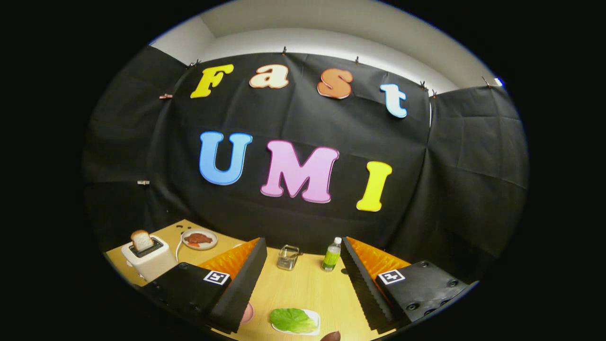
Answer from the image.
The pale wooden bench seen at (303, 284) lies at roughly 46.8 centimetres from the camera.
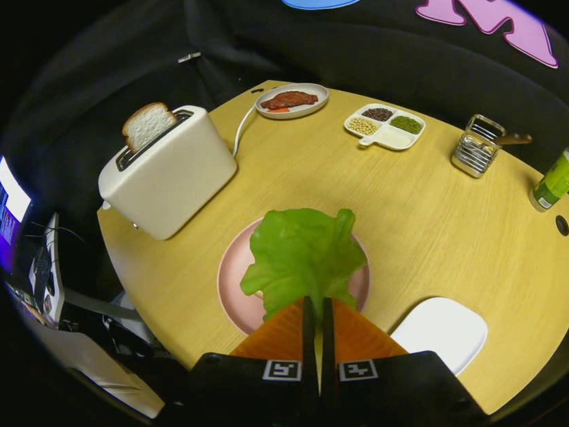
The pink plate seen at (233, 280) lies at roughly 27.9 centimetres from the camera.
